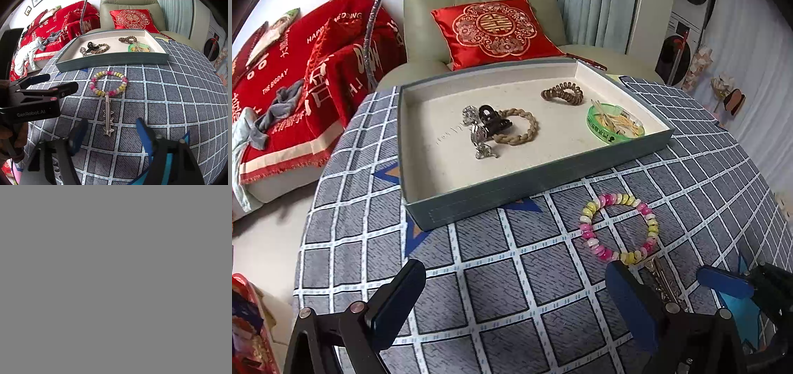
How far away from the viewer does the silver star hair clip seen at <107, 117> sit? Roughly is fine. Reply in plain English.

Along the camera's viewing axis, the silver star hair clip seen at <107, 117> is 0.13 m out.

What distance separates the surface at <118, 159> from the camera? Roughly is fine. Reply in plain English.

The depth of the surface at <118, 159> is 0.10 m.

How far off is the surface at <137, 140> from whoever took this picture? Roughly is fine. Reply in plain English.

The surface at <137, 140> lies at roughly 0.11 m from the camera.

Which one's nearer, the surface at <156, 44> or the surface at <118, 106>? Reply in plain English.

Of the surface at <156, 44> and the surface at <118, 106>, the lower depth value goes to the surface at <118, 106>.

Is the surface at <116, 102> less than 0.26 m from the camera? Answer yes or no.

Yes

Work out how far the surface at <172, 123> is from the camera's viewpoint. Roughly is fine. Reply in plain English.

The z-distance from the camera to the surface at <172, 123> is 0.11 m.

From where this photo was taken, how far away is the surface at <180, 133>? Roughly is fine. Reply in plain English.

The surface at <180, 133> is at a depth of 0.10 m.

